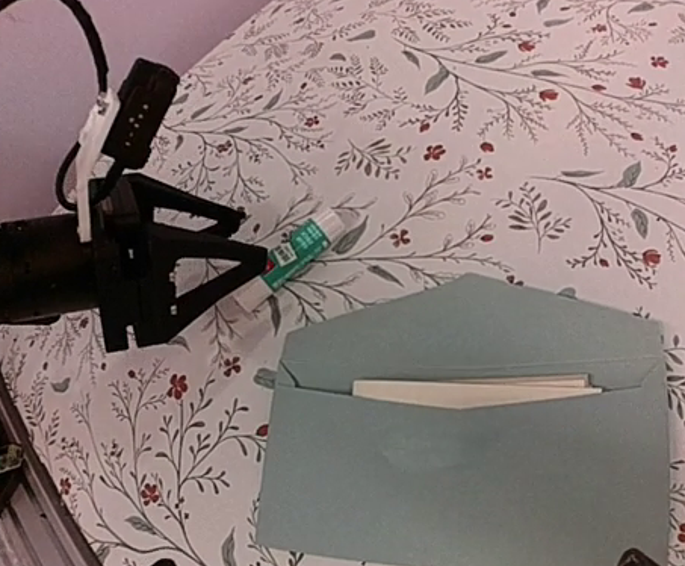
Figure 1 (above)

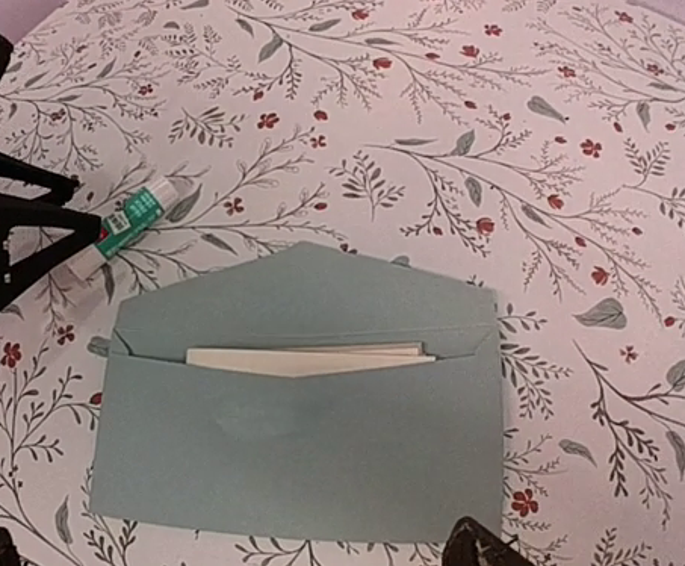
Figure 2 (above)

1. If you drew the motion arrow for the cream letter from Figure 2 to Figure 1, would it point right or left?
Right.
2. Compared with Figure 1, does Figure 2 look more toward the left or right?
Right.
